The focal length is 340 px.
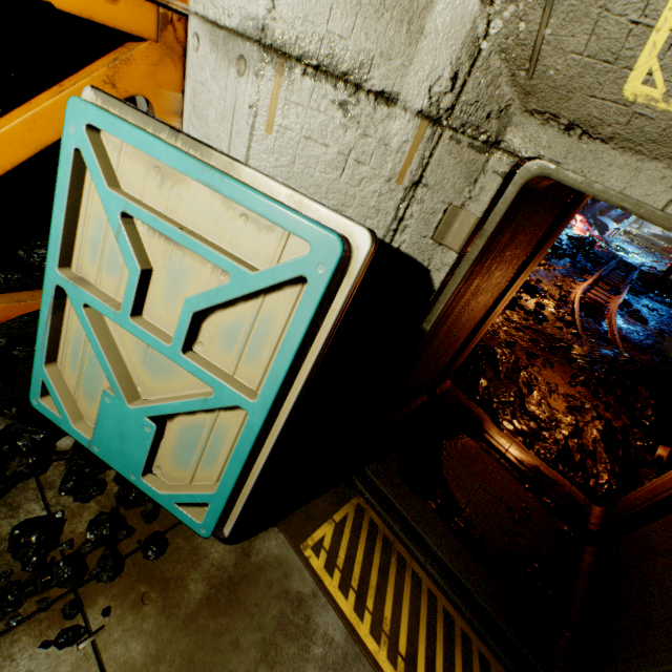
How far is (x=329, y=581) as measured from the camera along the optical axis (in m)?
2.17

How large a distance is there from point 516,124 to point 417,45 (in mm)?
509

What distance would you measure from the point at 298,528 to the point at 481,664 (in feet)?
4.49

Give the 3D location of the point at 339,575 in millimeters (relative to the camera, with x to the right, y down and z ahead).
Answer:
(24, 1576, 2207)

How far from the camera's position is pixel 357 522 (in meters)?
2.49

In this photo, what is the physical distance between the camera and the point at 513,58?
1255 millimetres

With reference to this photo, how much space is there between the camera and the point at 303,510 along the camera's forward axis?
96.2 inches

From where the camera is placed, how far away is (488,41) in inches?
50.1

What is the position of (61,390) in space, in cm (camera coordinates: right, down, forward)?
(-171, 34, 209)

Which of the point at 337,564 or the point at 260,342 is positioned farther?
the point at 337,564

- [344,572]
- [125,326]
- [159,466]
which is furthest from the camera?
[344,572]

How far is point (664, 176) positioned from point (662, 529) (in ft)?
8.75

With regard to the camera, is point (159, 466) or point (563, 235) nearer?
point (159, 466)

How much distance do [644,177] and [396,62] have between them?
1016 millimetres

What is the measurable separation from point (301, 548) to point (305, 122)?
8.24 ft

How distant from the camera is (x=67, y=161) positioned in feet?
5.32

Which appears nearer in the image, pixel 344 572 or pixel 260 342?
pixel 260 342

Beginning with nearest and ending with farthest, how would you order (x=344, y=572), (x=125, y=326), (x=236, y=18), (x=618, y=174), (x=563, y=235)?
(x=618, y=174), (x=236, y=18), (x=125, y=326), (x=344, y=572), (x=563, y=235)

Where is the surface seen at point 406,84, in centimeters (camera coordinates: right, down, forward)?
(29, -103, 138)

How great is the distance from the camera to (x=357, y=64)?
53.9 inches

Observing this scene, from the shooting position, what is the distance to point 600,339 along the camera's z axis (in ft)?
22.5

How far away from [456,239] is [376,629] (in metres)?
2.33

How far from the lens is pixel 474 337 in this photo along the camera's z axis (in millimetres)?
3369
